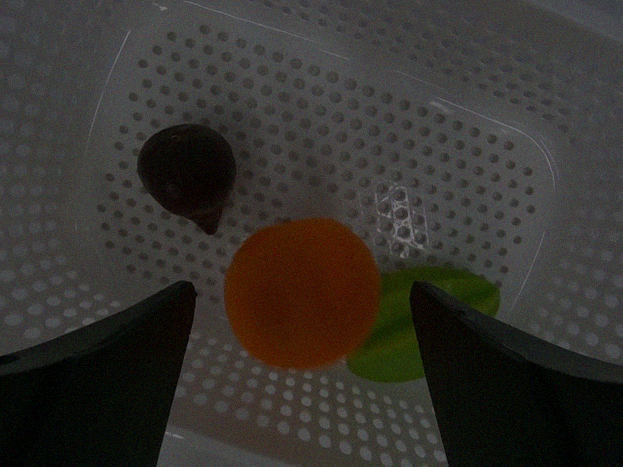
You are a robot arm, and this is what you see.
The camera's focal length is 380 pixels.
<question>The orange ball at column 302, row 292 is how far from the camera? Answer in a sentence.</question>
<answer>Measured from the camera, the orange ball at column 302, row 292 is 0.183 meters away.</answer>
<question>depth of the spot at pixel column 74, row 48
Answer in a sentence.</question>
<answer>Relative to the camera, the spot at pixel column 74, row 48 sits at a depth of 0.207 meters.</answer>
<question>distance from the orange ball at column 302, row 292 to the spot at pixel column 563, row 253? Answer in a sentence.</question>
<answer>In the real scene, the orange ball at column 302, row 292 and the spot at pixel column 563, row 253 are separated by 0.170 meters, point to point.</answer>
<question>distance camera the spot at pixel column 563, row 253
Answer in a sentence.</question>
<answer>The camera sees the spot at pixel column 563, row 253 at a depth of 0.235 meters.</answer>
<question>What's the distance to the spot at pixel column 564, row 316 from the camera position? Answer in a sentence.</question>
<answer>Seen from the camera, the spot at pixel column 564, row 316 lies at a depth of 0.224 meters.</answer>
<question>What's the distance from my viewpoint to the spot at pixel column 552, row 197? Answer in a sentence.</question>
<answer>Judging by eye, the spot at pixel column 552, row 197 is 0.241 meters from the camera.</answer>
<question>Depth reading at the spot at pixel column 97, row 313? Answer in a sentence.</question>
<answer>The depth of the spot at pixel column 97, row 313 is 0.228 meters.</answer>
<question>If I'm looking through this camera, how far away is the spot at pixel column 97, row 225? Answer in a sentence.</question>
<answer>Along the camera's viewing axis, the spot at pixel column 97, row 225 is 0.249 meters out.</answer>
